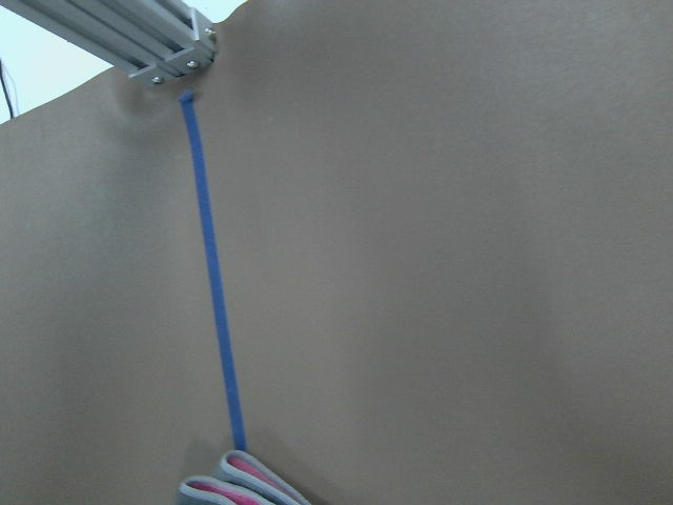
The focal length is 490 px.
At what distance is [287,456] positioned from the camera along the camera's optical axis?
1.096 ft

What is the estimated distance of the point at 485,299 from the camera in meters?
0.29

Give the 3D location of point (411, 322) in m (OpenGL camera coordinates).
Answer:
(0.048, -0.046, -0.310)

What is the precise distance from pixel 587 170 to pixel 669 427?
14.7cm

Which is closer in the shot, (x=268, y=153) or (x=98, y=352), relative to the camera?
(x=268, y=153)

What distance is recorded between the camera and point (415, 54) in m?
0.32

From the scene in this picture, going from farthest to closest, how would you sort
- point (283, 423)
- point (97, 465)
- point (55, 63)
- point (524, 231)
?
point (55, 63) > point (97, 465) > point (283, 423) > point (524, 231)

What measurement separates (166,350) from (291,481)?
0.14 metres

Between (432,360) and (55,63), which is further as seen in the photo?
(55,63)

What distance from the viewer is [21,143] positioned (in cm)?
44.0

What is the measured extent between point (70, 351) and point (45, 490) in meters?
0.12

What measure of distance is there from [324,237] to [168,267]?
0.13m

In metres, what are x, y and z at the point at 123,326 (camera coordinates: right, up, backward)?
(-0.171, -0.061, -0.390)

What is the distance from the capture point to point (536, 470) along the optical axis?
0.920ft

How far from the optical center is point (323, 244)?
1.094ft

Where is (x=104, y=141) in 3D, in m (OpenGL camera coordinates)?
(-0.194, 0.091, -0.405)

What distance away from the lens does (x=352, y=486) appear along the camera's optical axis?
317 mm

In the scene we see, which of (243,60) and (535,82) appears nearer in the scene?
(535,82)

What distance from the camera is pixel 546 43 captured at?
11.42 inches

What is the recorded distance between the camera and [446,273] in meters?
0.30

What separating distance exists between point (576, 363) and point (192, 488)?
258mm

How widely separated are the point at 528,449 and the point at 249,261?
217mm

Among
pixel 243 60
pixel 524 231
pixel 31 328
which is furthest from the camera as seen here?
pixel 31 328
